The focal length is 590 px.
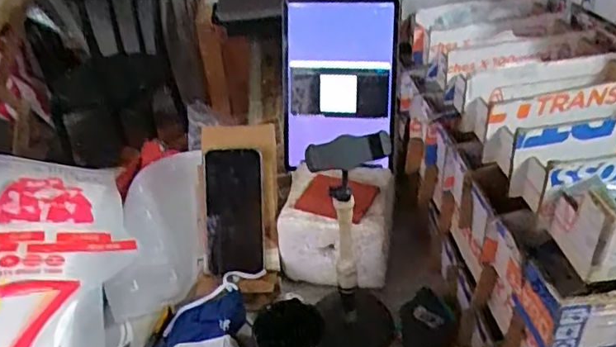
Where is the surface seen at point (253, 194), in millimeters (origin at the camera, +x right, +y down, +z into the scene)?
(-81, 31, 872)

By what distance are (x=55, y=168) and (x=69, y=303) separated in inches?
12.99

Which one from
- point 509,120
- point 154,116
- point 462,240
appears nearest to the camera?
point 509,120

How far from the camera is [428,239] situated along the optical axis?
92.1 cm

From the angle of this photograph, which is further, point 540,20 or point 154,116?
point 154,116

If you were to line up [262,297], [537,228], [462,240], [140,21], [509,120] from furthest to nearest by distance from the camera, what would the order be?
[140,21], [262,297], [462,240], [509,120], [537,228]

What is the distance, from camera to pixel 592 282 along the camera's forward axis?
18.90 inches

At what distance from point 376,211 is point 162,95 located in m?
2.043

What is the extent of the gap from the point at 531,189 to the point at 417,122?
0.824 ft

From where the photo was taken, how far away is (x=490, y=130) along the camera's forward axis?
23.77 inches

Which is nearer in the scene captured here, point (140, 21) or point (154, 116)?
point (140, 21)

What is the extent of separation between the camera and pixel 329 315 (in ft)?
2.502

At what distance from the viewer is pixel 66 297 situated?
0.682 metres

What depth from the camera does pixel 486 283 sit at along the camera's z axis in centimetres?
66.3

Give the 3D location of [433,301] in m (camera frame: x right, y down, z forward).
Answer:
(0.164, 0.167, 0.775)

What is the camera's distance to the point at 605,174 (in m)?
0.493

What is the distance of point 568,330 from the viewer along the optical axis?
497 millimetres

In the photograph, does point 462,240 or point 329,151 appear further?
point 462,240

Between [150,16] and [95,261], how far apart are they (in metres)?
1.843

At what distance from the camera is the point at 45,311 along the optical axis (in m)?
0.669

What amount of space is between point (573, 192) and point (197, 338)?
17.52 inches

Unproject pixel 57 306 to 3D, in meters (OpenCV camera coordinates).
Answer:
(-0.284, 0.150, 0.674)

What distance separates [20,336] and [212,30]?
145.7cm
